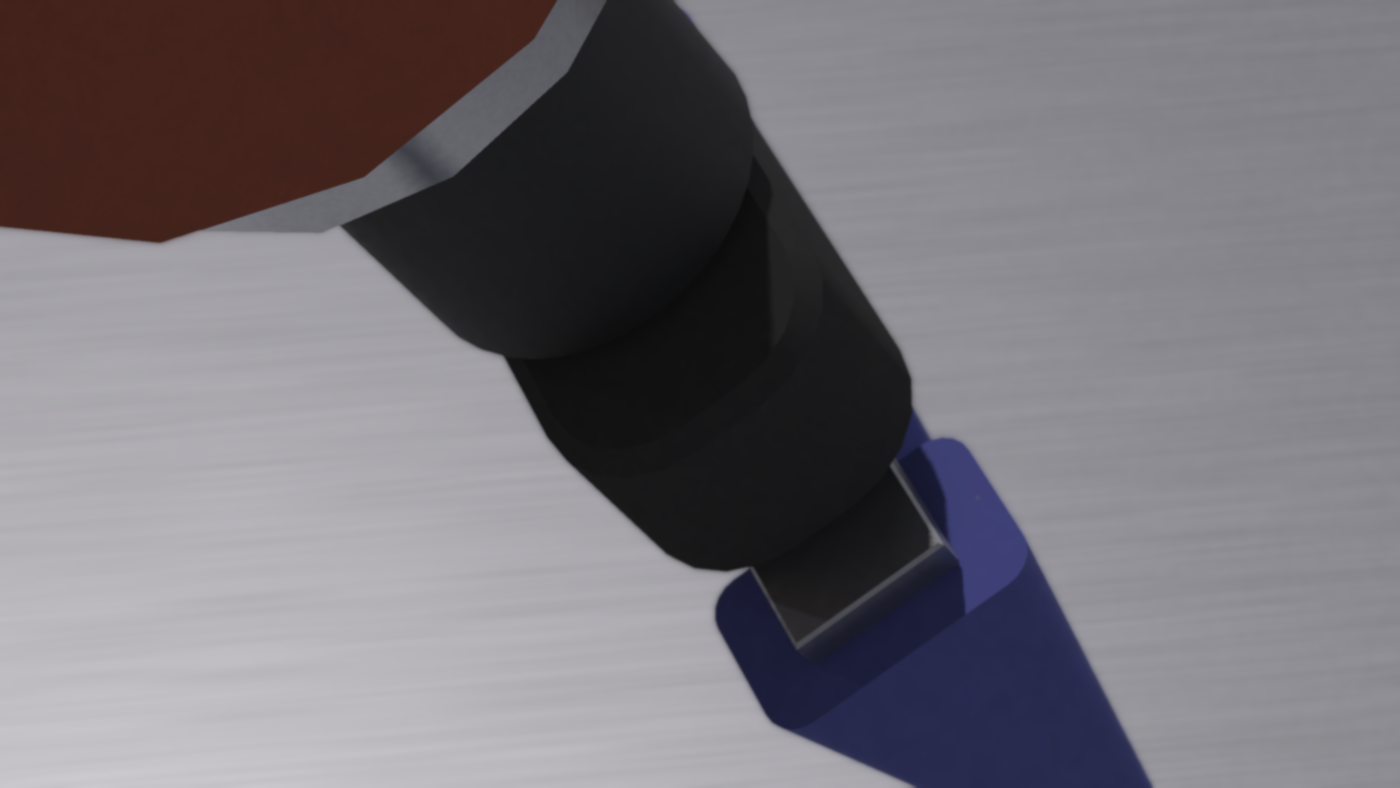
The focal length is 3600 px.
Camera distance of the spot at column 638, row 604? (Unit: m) 0.999 metres
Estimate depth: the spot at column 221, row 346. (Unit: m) 1.104 metres
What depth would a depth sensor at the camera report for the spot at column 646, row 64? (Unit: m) 0.421 metres
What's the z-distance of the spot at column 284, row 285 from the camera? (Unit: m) 1.130 metres
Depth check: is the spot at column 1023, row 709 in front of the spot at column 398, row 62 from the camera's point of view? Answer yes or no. no
